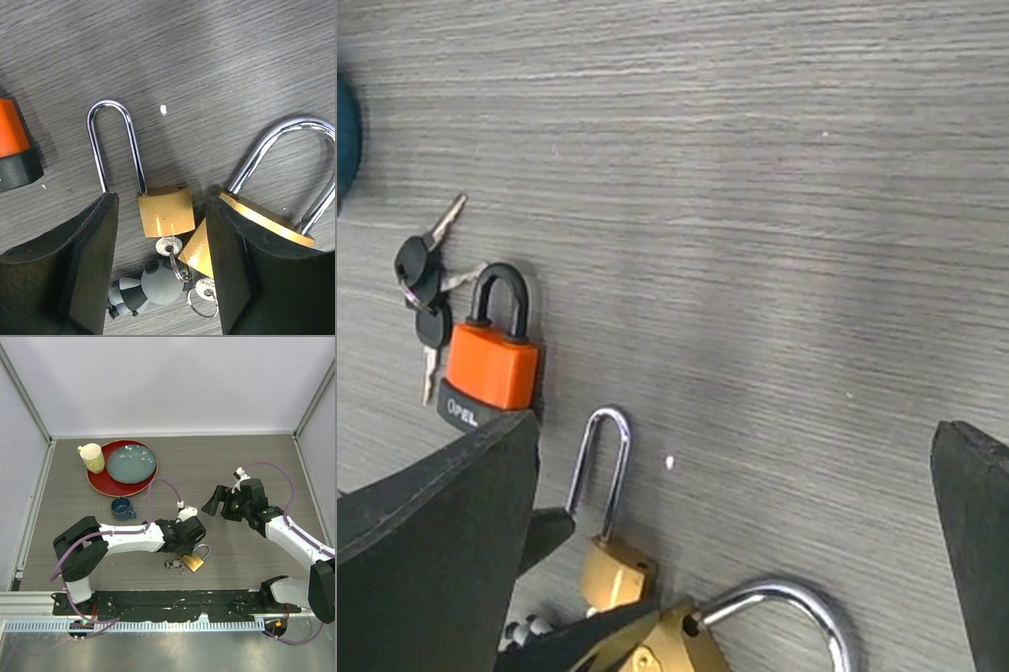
checking depth order, pixel (837, 146) or pixel (1006, 84) nearer the camera? pixel (1006, 84)
How much deeper does pixel (385, 276) sit in the image than the table located at (994, 180)? Report lengths in centimetres. ~19.0 centimetres
nearer the camera? pixel (599, 319) or pixel (879, 287) pixel (879, 287)
Estimate how far pixel (599, 319) lies from the table located at (994, 180) in the physical scene. Report lengths in centimetres. ~15.9 centimetres
Would pixel (509, 333) be more than 20 centimetres from the camera in this shot? yep
